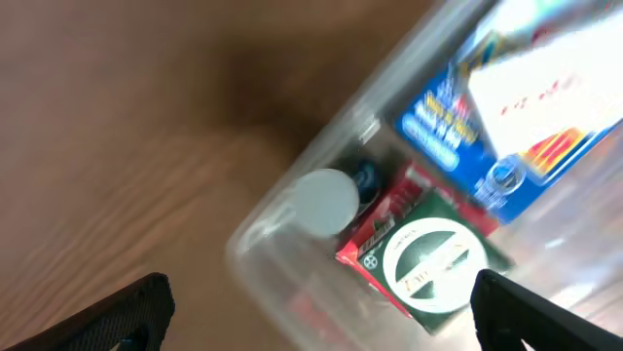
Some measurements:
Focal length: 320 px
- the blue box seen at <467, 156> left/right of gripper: right
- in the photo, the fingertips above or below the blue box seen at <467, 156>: below
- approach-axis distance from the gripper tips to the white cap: 5.5 centimeters
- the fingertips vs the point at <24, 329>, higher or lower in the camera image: higher
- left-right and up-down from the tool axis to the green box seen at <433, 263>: right: 7.0 centimeters and down: 5.3 centimeters
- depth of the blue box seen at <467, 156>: 20.5 centimeters
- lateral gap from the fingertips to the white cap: right: 0.6 centimeters
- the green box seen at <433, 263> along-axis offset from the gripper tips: 7.1 centimeters
